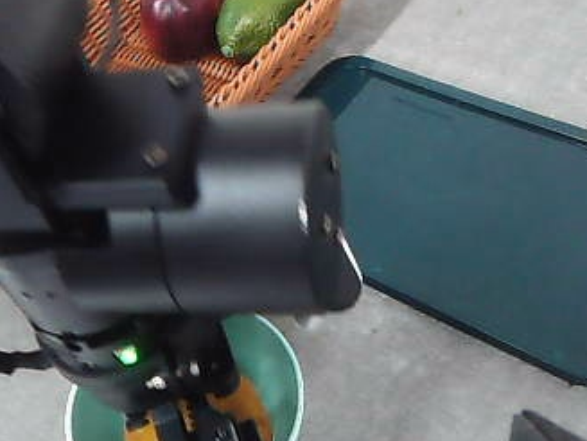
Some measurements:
(1) how about the bowl at (279, 391), is it farther than 0.5 metres from the camera
Solution: Nope
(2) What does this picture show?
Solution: A black robot arm reaches over a green bowl on a grey surface, with a dark teal tray and a wicker basket of produce nearby.
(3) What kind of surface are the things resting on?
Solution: A plain grey surface
(4) Report the depth value at point (275, 129). (in m) A rough figure will do.
Solution: 0.21
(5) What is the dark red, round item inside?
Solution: A wicker basket
